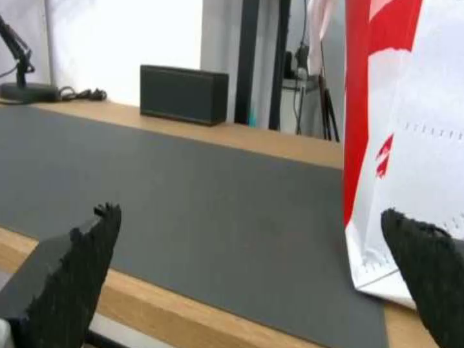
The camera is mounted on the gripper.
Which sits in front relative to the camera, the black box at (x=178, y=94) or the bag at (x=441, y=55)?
the bag
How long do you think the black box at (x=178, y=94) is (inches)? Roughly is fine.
9 inches
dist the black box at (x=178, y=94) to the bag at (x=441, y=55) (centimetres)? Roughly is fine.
65 centimetres
